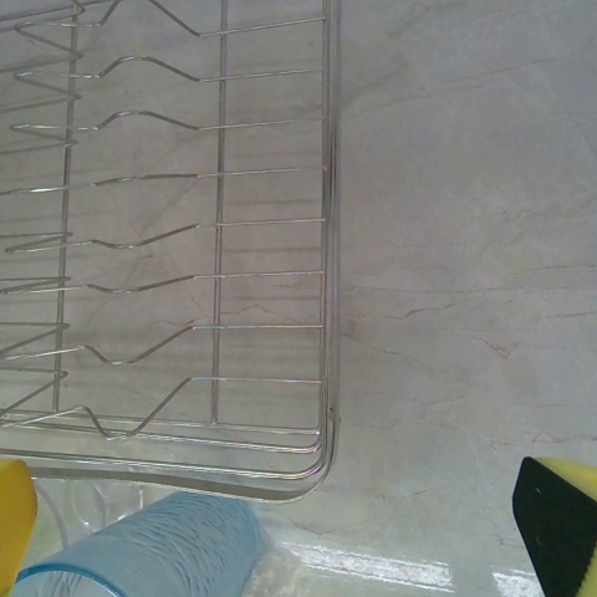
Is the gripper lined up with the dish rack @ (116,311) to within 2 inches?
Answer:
no
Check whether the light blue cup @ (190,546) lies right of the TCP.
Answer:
no
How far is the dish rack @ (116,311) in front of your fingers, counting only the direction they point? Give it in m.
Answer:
0.228 meters
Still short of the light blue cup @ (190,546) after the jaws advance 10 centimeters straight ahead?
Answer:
no
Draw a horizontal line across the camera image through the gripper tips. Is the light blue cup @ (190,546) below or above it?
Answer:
below
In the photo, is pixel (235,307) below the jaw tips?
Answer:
no
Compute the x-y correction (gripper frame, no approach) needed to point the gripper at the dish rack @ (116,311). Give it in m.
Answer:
0.105 meters to the left, then 0.082 meters down
